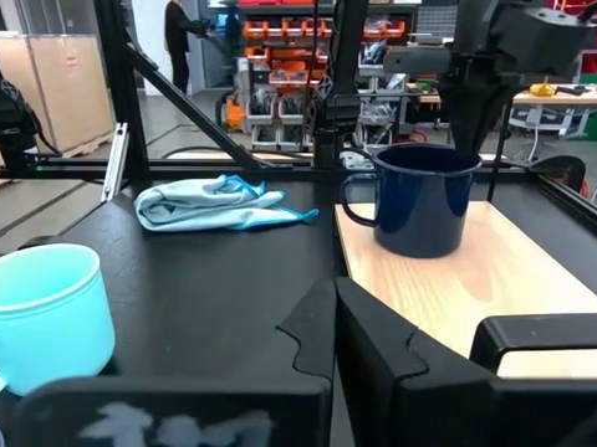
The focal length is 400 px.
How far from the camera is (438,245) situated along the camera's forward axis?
1.262 ft

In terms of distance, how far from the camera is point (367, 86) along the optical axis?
8.293ft

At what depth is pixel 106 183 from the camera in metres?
0.683

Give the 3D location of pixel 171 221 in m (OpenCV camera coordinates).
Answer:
(-0.175, -0.002, 0.552)

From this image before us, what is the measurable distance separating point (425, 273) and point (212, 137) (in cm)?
50.6

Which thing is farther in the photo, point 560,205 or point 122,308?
point 560,205

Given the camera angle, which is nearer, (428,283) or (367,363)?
(367,363)

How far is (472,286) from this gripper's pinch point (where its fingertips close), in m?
0.276

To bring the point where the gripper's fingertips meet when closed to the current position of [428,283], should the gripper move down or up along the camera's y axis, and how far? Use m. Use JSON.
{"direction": "down", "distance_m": 0.033}

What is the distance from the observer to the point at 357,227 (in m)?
0.455

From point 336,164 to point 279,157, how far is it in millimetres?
134

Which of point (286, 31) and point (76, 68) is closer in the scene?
point (286, 31)

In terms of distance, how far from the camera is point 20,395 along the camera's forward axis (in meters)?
0.287

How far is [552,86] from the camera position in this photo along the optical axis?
8.611 ft

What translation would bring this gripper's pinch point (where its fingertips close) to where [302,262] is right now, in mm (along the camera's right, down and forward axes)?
(-4, 27, 368)

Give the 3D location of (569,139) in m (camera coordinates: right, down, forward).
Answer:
(2.539, -0.788, 3.804)

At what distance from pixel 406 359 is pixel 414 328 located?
0.044 feet

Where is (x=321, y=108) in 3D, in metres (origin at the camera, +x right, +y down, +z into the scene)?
(0.038, -0.192, 0.678)

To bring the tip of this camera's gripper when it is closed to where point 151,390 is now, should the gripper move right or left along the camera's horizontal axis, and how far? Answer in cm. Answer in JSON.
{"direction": "left", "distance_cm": 2.2}

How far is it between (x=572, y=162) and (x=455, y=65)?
511 mm

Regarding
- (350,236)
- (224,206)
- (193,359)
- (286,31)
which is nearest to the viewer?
(193,359)

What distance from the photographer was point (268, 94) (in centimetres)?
244.1

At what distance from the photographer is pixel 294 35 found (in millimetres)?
2407

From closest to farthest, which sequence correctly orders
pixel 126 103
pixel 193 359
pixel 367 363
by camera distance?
pixel 367 363 → pixel 193 359 → pixel 126 103

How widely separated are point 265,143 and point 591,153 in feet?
9.894

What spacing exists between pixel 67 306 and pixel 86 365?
58 mm

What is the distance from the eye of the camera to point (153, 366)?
1.065ft
